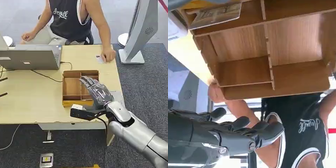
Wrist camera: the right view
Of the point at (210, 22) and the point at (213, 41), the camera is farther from the point at (213, 41).
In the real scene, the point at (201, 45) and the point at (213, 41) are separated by 1.8 in, point to point.
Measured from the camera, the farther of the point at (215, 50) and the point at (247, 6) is the point at (215, 50).
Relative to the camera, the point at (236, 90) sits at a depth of 11.9 in.
